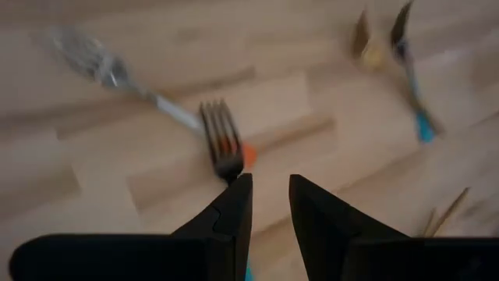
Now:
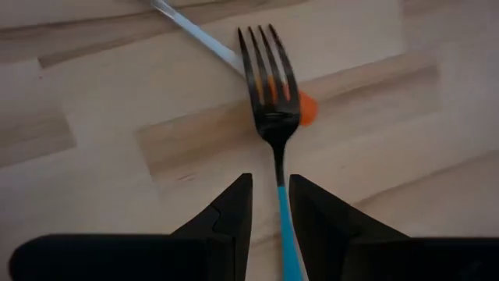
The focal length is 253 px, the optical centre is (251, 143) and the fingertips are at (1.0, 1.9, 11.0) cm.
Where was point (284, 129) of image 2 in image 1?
[235, 170]
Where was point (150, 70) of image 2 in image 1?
[136, 135]
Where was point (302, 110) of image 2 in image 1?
[245, 156]
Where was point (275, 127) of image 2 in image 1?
[229, 169]
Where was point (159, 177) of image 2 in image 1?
[144, 211]
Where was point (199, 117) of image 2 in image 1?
[173, 166]
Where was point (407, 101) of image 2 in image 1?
[315, 145]
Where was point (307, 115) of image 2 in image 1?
[249, 161]
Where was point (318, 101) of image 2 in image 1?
[256, 150]
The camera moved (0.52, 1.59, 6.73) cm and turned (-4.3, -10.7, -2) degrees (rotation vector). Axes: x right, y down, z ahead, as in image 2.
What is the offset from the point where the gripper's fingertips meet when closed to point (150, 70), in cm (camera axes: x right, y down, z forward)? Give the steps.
In image 1: (136, 135)
Lens distortion: small
Without the rotation = (136, 135) rotated by (4.3, 10.7, 2) degrees = (189, 114)
Shift in y = 114 - 70 = 44 px
Pixels from centre = 114 - 143 = -29 px
Depth = (focal length * move down - pixels from centre * move ahead) / shift = (253 * 1.59 - (-29) * 6.73) / 44 = (402.27 - (-195.17)) / 44 = 597.44 / 44 = 13.6 cm
Right of the camera = (x - centre x) * depth / focal length = (150 - 251) * 13.6 / 253 = -5.4 cm
Down from the camera = (y - centre y) * depth / focal length = (70 - 143) * 13.6 / 253 = -3.9 cm
Offset = (right, down, depth) - fingertips = (-5.4, -3.9, 13.6) - (1.0, 1.9, 11.0) = (-6.4, -5.8, 2.6) cm
Between the fingers? no
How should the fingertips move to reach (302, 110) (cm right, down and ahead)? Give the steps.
In image 1: (245, 156)
Lens distortion: small
Without the rotation = (245, 156) rotated by (4.3, 10.7, 2) degrees = (292, 138)
Shift in y = 138 - 110 = 28 px
Pixels from centre = 138 - 143 = -5 px
Depth = (focal length * move down - pixels from centre * move ahead) / shift = (253 * 1.59 - (-5) * 6.73) / 28 = (402.27 - (-33.65)) / 28 = 435.92 / 28 = 15.6 cm
Right of the camera = (x - centre x) * depth / focal length = (302 - 251) * 15.6 / 253 = 3.1 cm
Down from the camera = (y - centre y) * depth / focal length = (110 - 143) * 15.6 / 253 = -2.0 cm
Offset = (right, down, depth) - fingertips = (3.1, -2.0, 15.6) - (1.0, 1.9, 11.0) = (2.1, -3.9, 4.6) cm
Between the fingers? no
